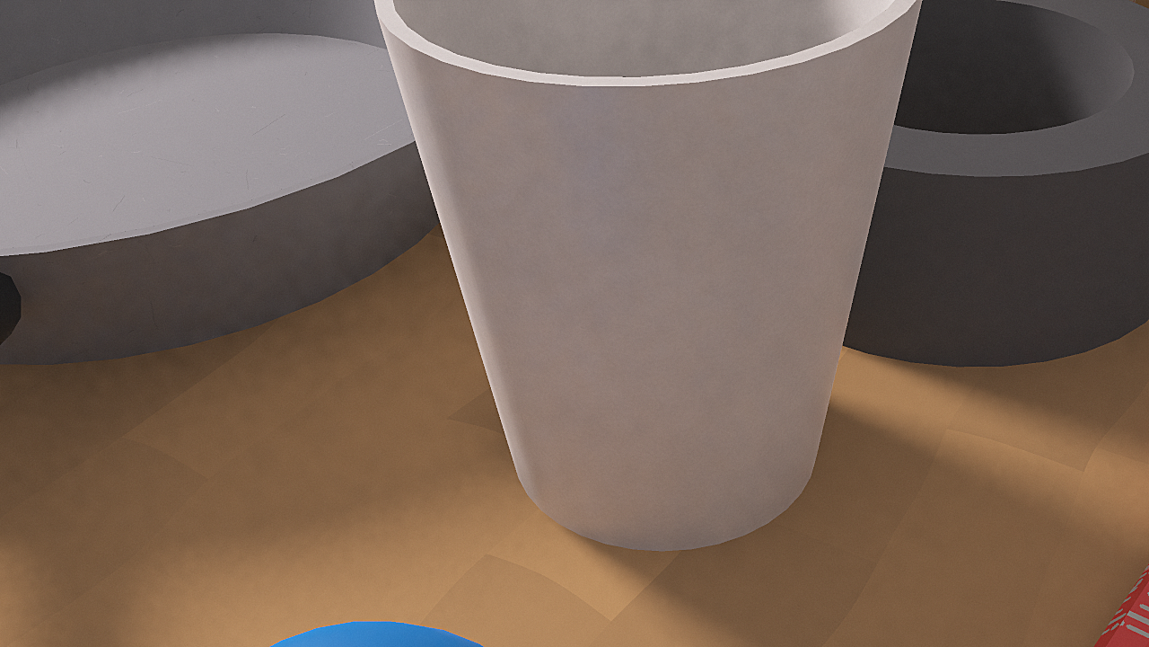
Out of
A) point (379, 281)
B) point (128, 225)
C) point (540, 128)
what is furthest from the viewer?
point (128, 225)

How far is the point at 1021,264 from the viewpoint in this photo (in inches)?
10.86

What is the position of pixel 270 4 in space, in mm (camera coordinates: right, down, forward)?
(-107, -112, 465)

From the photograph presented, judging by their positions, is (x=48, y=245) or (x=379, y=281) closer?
(x=48, y=245)

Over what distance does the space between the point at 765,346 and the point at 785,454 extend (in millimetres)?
33

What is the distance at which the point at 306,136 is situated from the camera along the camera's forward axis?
0.398 m

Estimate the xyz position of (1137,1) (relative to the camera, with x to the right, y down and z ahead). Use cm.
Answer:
(19.2, -11.0, 44.8)

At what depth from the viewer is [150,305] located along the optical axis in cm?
29.9

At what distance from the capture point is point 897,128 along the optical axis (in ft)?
0.931

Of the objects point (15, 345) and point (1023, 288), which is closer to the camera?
point (1023, 288)

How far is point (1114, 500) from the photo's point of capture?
255 mm

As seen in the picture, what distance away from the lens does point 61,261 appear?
10.83 inches

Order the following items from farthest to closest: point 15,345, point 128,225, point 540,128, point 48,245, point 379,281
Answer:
point 128,225, point 379,281, point 15,345, point 48,245, point 540,128

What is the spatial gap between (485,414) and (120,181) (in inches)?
6.22

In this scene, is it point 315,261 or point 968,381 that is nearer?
point 968,381

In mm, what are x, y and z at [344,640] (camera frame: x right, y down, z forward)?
(-28, 39, 163)

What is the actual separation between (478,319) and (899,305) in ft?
0.334

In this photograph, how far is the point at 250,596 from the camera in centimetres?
25.0

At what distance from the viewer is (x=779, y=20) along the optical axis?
0.254 meters

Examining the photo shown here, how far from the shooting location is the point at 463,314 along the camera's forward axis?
322 millimetres

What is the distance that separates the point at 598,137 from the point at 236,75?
28.1 cm

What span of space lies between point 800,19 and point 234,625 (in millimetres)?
156
